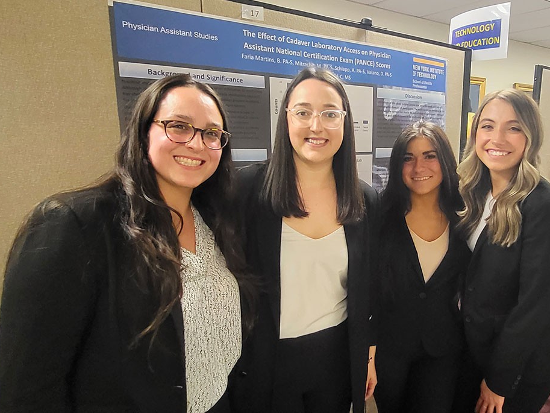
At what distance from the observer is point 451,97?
1986 millimetres

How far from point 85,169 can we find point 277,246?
666mm

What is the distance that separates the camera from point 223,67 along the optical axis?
1379 millimetres

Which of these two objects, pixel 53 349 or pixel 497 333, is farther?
pixel 497 333

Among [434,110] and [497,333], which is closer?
[497,333]

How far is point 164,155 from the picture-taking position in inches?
35.9

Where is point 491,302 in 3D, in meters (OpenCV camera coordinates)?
(0.84, 0.37, 1.34)

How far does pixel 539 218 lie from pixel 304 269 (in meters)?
0.88

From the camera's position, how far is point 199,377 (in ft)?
3.26

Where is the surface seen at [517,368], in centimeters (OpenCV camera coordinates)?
(92, 61, 130)

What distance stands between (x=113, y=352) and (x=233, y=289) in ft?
1.10

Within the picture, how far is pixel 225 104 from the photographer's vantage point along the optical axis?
1405 millimetres

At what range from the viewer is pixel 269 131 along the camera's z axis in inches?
59.0

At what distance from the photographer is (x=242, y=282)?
3.57 feet

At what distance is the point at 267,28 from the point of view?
56.9 inches

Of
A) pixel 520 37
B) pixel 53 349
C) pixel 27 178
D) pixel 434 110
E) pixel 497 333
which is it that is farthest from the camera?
pixel 520 37

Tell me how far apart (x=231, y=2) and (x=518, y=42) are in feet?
20.0

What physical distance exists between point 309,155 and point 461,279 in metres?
0.84

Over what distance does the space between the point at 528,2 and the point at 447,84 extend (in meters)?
3.08

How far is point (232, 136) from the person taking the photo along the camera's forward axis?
4.72 ft

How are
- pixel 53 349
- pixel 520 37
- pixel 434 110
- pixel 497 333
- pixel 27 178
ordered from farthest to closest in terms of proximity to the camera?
pixel 520 37 > pixel 434 110 > pixel 497 333 > pixel 27 178 > pixel 53 349

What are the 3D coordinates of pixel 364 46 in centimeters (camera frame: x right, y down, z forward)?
(43, -76, 168)
